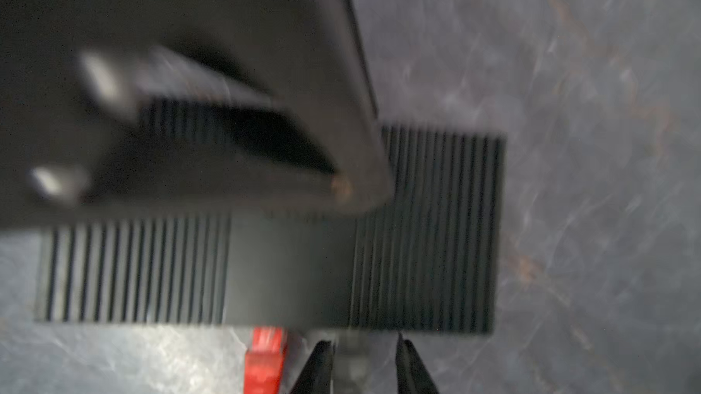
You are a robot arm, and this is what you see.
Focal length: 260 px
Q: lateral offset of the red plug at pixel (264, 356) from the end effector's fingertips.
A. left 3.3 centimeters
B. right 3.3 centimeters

A

